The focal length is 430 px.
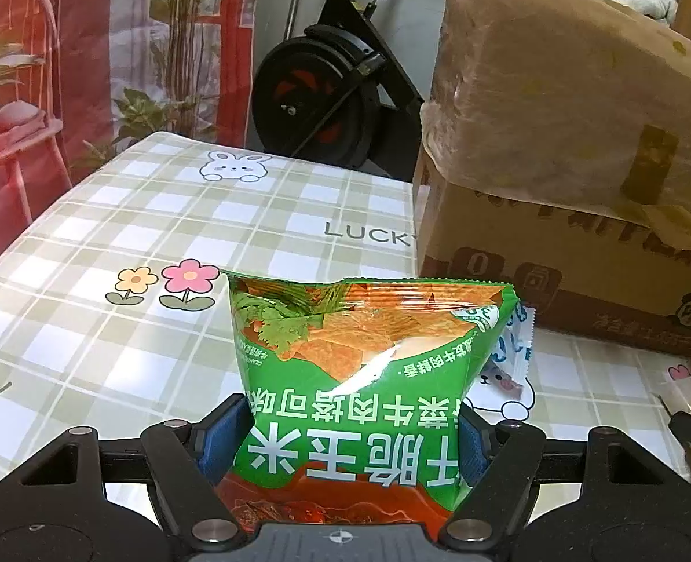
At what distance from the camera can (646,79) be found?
0.178 metres

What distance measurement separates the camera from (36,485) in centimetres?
6.5

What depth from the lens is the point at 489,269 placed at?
274mm

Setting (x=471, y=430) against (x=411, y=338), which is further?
(x=411, y=338)

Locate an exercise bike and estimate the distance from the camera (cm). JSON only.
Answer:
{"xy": [340, 77], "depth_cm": 108.5}

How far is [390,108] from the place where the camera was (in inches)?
43.56

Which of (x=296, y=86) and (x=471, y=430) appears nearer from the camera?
(x=471, y=430)

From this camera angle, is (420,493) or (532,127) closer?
(420,493)

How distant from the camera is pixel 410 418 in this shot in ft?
0.388

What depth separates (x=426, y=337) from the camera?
0.134 m

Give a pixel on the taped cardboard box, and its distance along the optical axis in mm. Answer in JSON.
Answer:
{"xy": [583, 187], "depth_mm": 227}

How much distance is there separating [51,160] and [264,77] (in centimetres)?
78.0

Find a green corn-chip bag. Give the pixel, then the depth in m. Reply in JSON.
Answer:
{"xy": [357, 372], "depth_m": 0.127}

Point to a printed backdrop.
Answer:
(4, 54)

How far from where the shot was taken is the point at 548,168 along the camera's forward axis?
22.5 centimetres

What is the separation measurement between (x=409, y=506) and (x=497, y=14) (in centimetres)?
22.3

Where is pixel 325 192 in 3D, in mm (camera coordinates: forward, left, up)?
(406, 19, 85)

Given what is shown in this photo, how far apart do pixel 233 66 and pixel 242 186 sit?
69.4 cm

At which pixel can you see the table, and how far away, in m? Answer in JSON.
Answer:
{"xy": [62, 268], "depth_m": 0.270}

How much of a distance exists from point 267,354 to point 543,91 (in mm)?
194

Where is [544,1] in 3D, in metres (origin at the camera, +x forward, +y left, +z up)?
(0.170, -0.102, 0.145)

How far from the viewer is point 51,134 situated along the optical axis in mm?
629
